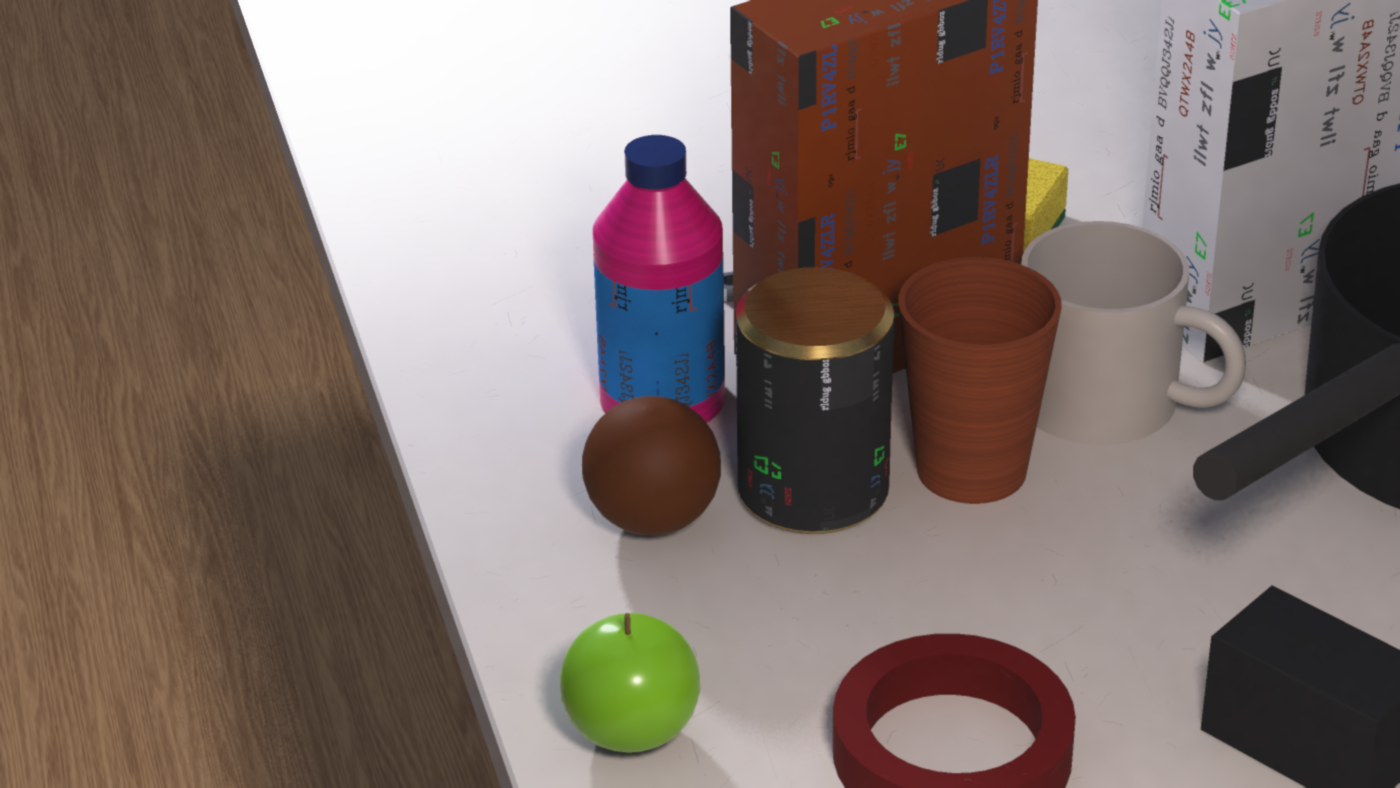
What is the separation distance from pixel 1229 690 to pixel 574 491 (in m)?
0.346

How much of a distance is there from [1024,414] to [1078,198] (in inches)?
11.31

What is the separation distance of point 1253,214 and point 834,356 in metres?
0.265

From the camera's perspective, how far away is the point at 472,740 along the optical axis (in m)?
2.368

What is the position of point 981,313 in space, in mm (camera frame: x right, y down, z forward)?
(137, -39, 1408)

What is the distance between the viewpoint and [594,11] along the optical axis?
1816mm

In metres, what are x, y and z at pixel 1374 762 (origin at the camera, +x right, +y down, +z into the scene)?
(0.282, 0.154, 1.206)

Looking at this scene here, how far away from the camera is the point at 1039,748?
1.226 metres

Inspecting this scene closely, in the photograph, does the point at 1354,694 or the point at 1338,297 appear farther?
the point at 1338,297

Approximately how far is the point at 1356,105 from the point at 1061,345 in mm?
198

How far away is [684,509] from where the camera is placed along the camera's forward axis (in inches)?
53.35

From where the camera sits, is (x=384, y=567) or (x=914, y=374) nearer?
(x=914, y=374)

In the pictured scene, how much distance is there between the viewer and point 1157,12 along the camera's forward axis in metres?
1.803

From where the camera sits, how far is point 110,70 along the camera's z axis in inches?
129.36

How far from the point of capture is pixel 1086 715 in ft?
4.194

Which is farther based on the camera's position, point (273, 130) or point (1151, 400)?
point (273, 130)

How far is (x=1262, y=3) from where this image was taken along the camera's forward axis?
1383 mm
